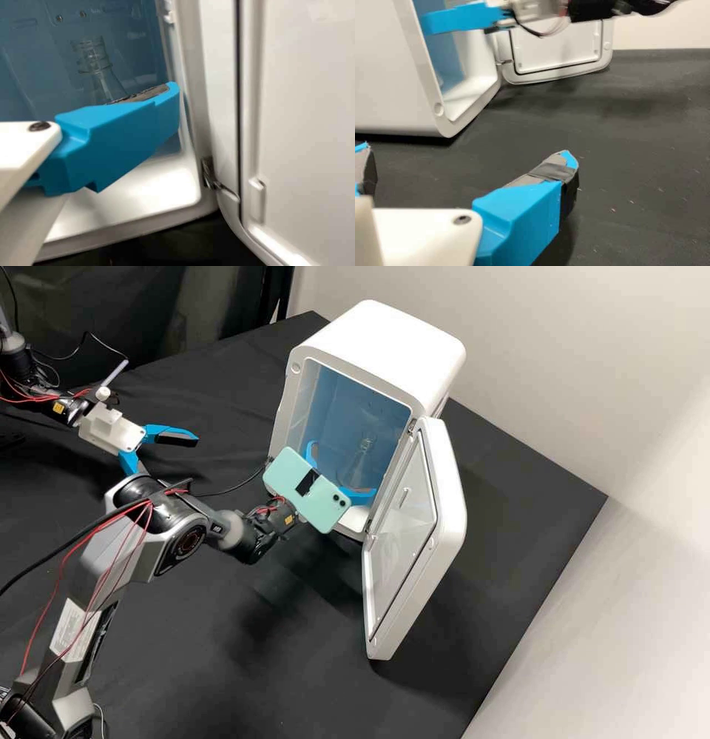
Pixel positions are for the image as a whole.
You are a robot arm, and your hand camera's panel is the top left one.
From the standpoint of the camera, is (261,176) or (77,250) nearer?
(261,176)

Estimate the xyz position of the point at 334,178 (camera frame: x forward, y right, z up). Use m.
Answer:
(0.121, 0.079, -0.022)

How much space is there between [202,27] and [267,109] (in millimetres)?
63

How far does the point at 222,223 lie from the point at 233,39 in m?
0.179

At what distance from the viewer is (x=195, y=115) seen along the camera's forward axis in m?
0.186

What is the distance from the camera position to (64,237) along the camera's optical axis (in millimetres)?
224

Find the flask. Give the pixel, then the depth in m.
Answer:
(94, 66), 0.358 m

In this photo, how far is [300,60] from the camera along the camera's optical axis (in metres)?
0.110

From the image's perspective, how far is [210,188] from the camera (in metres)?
0.211

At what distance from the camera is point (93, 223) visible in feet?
0.751

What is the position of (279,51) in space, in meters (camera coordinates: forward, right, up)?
(0.116, 0.050, 0.039)

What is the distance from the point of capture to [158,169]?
0.901ft

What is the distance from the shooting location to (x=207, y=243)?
0.227 metres

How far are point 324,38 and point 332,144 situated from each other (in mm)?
48

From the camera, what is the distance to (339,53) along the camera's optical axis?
0.096 meters

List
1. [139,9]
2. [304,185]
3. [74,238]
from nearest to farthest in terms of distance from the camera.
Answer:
1. [304,185]
2. [74,238]
3. [139,9]

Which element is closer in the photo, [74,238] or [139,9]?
[74,238]

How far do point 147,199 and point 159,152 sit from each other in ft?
0.218
